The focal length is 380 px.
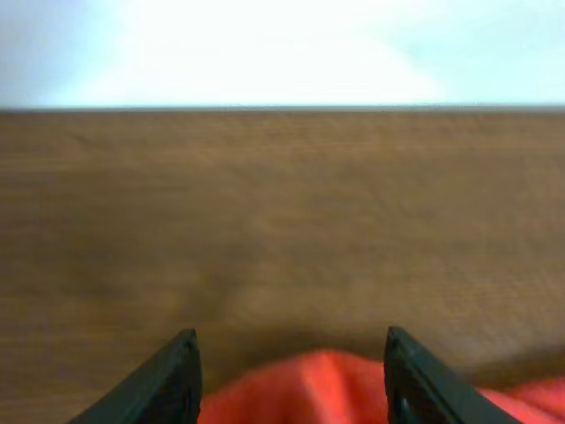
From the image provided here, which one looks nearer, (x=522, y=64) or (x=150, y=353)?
(x=150, y=353)

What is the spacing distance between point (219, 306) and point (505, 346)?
11.4 cm

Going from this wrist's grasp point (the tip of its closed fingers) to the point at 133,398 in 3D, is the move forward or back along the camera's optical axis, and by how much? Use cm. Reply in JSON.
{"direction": "back", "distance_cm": 3.3}

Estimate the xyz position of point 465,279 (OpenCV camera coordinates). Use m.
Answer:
(0.077, 0.028, 0.157)

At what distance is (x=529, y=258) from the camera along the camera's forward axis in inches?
6.44

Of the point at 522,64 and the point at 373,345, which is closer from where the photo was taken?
the point at 373,345

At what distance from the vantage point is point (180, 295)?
0.147 m

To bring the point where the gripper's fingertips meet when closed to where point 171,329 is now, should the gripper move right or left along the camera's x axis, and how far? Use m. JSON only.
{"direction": "left", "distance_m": 0.043}

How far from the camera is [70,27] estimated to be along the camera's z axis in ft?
0.489

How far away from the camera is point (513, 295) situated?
15.6cm

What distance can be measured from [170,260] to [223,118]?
7.0cm

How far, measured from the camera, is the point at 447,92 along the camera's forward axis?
0.613 feet

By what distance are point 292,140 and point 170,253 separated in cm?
7.4

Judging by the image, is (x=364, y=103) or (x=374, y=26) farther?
(x=364, y=103)

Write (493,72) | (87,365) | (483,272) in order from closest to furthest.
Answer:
1. (87,365)
2. (483,272)
3. (493,72)

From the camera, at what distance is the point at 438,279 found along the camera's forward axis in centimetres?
15.6

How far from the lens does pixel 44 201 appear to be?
0.157 m

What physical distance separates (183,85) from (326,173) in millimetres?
75

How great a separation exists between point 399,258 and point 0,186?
0.546 ft

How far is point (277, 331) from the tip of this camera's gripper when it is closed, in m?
0.050

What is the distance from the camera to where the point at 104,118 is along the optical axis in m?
0.174

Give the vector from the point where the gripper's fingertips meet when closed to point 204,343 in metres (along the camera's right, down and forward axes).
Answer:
(-0.031, 0.014, 0.045)

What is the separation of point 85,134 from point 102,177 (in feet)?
0.077

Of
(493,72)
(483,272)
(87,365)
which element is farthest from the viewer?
(493,72)

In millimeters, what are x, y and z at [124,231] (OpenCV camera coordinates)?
(-63, 8, 155)

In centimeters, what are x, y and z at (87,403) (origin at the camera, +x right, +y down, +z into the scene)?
(-6.6, 6.5, 13.0)

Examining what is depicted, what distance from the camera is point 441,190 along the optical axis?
0.173 metres
